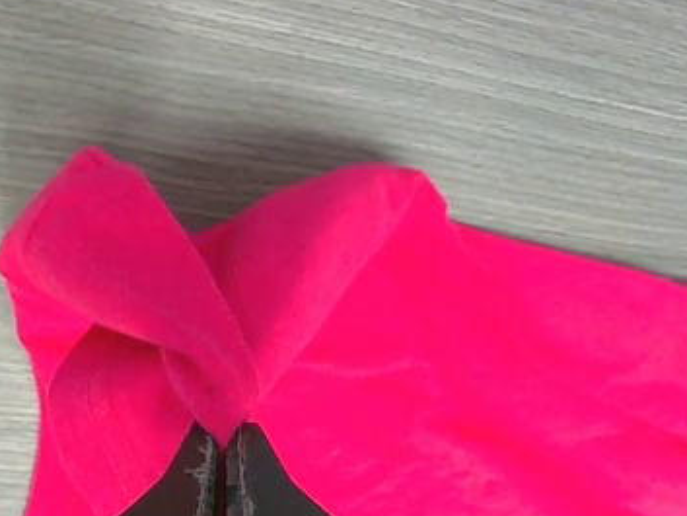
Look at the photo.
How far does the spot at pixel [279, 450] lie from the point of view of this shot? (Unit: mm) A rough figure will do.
309 millimeters.
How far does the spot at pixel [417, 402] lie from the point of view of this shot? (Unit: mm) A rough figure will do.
322 millimeters.
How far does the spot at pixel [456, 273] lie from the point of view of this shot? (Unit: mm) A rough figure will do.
313 millimeters.
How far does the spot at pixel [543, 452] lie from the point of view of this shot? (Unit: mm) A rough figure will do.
353 millimeters.
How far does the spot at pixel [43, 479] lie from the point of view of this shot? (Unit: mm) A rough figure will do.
283 millimeters.
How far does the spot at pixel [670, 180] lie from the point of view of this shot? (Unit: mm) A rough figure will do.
348 millimeters.
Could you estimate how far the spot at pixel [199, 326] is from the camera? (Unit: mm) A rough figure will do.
157 millimeters.
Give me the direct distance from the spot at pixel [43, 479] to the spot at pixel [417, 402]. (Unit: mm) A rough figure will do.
156 millimeters.
